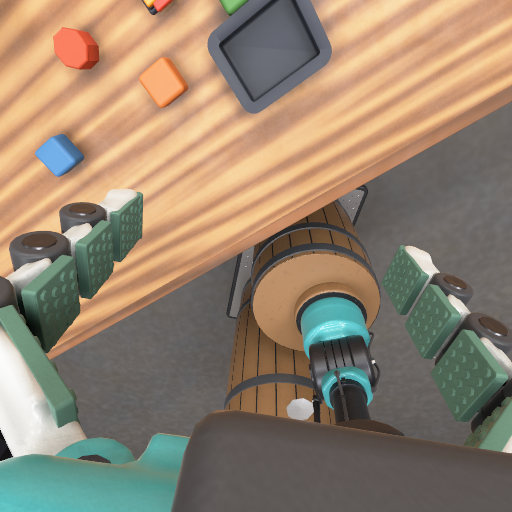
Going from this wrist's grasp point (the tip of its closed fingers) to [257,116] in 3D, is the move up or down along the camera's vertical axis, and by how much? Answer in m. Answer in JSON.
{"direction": "up", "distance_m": 0.255}

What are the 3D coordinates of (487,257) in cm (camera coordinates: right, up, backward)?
(117.7, -0.8, -163.9)

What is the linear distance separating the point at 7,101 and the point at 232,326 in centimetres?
156.5

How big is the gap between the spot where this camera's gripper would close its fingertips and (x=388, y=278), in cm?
5.9

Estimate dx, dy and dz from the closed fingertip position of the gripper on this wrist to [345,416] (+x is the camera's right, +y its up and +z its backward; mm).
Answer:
(147, -283, -403)

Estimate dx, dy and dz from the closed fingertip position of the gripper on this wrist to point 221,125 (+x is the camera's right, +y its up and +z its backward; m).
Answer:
(-0.072, 0.243, -0.468)

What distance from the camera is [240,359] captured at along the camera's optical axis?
1116mm

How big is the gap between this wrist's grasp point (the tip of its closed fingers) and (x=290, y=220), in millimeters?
572

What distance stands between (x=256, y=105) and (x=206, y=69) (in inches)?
4.36

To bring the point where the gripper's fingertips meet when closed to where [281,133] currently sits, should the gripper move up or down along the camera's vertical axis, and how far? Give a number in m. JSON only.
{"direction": "up", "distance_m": 0.228}

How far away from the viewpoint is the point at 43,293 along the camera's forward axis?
3.18 inches

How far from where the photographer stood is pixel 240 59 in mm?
557

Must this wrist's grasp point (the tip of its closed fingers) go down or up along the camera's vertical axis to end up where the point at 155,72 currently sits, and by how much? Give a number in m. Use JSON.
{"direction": "up", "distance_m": 0.299}

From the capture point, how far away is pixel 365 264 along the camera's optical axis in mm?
853

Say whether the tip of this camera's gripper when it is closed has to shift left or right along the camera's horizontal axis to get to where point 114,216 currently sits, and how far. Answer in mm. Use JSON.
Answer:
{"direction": "left", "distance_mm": 59}

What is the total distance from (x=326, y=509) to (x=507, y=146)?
1.776 metres

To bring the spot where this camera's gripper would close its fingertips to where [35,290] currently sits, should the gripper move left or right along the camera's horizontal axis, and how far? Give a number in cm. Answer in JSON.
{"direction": "left", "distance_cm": 6.0}

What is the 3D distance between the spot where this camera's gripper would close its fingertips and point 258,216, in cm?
56.7

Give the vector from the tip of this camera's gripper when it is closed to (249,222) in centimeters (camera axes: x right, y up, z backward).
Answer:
(-2.1, 6.7, -57.0)

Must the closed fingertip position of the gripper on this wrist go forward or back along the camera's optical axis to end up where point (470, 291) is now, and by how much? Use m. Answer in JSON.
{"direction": "back", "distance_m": 0.029}
